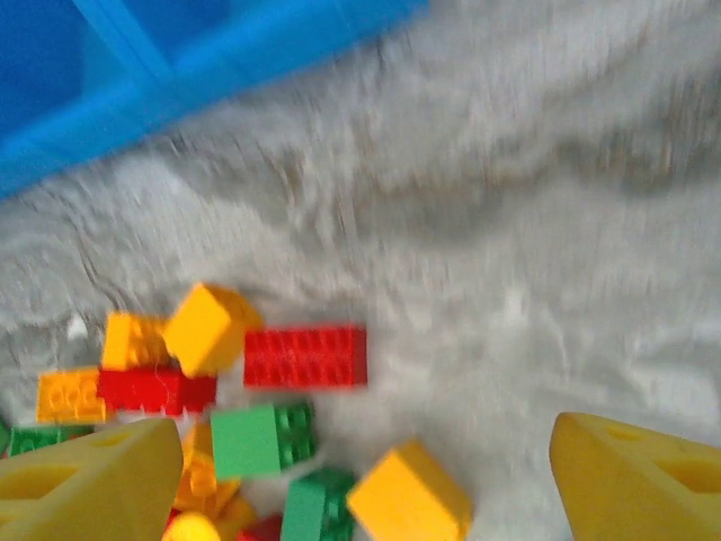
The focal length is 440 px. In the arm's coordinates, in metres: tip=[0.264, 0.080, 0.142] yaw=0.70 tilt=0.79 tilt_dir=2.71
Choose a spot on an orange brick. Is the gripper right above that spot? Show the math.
Orange brick: pixel (409, 493)
Where the gripper would land: (473, 409)
Error right in the image ≈ -0.022 m
Error up in the image ≈ -0.031 m
Image right, in the arm's axes = (cos(yaw), sin(yaw)) = (cos(0.70), sin(0.70)) = (0.765, 0.644)
Image up, in the arm's axes = (-sin(yaw), cos(yaw)) = (-0.644, 0.765)
Move = error right * image right + error up * image up = -0.022 * (0.765, 0.644) + (-0.031) * (-0.644, 0.765) = (0.003, -0.038) m
New position = tip + move = (0.264, 0.080) + (0.003, -0.038) = (0.267, 0.042) m
Length of the move = sqrt(0.003^2 + (-0.038)^2) = 0.038 m
Lined up (within 0.02 m)? 0.038 >= 0.02, so no
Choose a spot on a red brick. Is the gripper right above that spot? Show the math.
Red brick: pixel (305, 355)
Where the gripper would land: (473, 409)
Error right in the image ≈ -0.075 m
Error up in the image ≈ 0.027 m
Image right, in the arm's axes = (cos(yaw), sin(yaw)) = (cos(0.70), sin(0.70)) = (0.765, 0.644)
Image up, in the arm's axes = (-sin(yaw), cos(yaw)) = (-0.644, 0.765)
Move = error right * image right + error up * image up = -0.075 * (0.765, 0.644) + 0.027 * (-0.644, 0.765) = (-0.075, -0.028) m
New position = tip + move = (0.264, 0.080) + (-0.075, -0.028) = (0.189, 0.052) m
Length of the move = sqrt((-0.075)^2 + (-0.028)^2) = 0.080 m
Lined up (within 0.02 m)? 0.080 >= 0.02, so no
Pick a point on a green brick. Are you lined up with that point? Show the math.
Green brick: pixel (260, 440)
Where the gripper would land: (473, 409)
Error right in the image ≈ -0.094 m
Error up in the image ≈ -0.012 m
Image right, in the arm's axes = (cos(yaw), sin(yaw)) = (cos(0.70), sin(0.70)) = (0.765, 0.644)
Image up, in the arm's axes = (-sin(yaw), cos(yaw)) = (-0.644, 0.765)
Move = error right * image right + error up * image up = -0.094 * (0.765, 0.644) + (-0.012) * (-0.644, 0.765) = (-0.064, -0.070) m
New position = tip + move = (0.264, 0.080) + (-0.064, -0.070) = (0.200, 0.010) m
Length of the move = sqrt((-0.064)^2 + (-0.070)^2) = 0.095 m
Lined up (within 0.02 m)? 0.095 >= 0.02, so no
